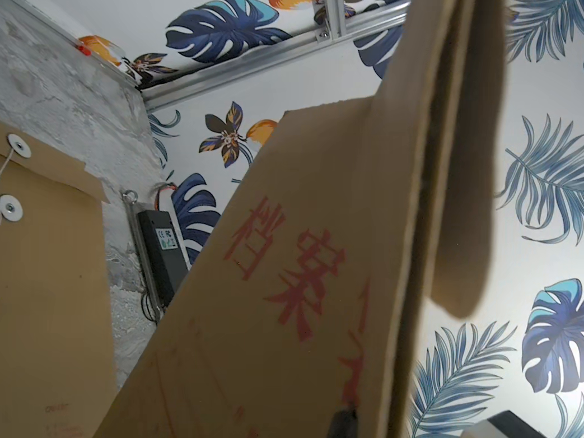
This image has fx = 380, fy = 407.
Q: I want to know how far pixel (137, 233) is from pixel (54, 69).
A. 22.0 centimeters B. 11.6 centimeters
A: A.
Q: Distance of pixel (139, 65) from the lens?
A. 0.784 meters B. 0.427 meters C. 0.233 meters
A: A.
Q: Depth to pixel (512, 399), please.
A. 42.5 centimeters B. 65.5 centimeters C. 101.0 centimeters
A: B.
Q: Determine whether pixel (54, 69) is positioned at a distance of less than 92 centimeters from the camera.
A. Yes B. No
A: A.
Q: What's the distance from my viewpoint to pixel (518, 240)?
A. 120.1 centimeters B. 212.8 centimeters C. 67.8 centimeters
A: C.
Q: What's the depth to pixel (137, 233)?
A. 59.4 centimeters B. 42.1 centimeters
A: A.
